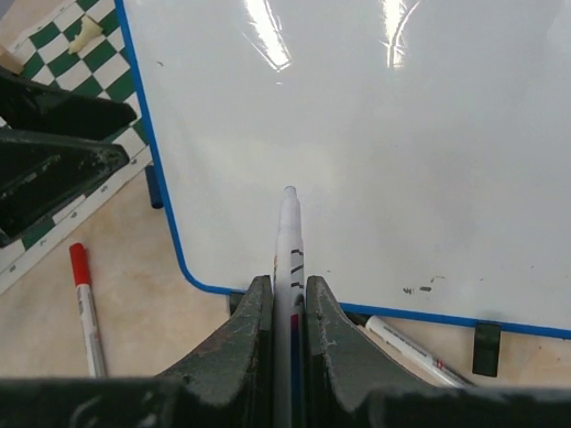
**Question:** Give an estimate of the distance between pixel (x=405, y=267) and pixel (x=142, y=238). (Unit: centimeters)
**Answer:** ~23.6 cm.

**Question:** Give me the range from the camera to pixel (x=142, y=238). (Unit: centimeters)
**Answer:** ~40.6 cm.

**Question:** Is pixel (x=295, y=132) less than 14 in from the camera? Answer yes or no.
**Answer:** Yes.

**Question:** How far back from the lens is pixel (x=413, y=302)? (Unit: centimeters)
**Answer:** ~27.2 cm.

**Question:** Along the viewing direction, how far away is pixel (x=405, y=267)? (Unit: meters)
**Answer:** ~0.263 m.

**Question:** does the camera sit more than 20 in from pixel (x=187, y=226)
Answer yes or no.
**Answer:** No.

